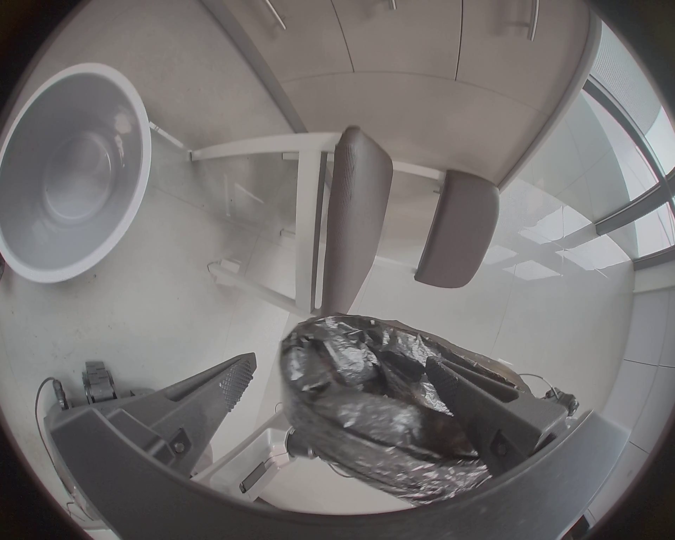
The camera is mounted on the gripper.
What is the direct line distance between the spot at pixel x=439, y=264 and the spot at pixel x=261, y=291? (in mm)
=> 549 millimetres or so.
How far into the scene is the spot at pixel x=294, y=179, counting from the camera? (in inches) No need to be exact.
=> It's roughly 30 inches from the lens.
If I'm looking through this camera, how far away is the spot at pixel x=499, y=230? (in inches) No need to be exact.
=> Close to 33 inches.
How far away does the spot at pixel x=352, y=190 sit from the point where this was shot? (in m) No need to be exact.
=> The camera is 0.22 metres from the spot at pixel x=352, y=190.
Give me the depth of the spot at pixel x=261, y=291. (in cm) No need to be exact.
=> It's about 44 centimetres away.
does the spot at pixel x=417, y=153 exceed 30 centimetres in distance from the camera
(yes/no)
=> yes
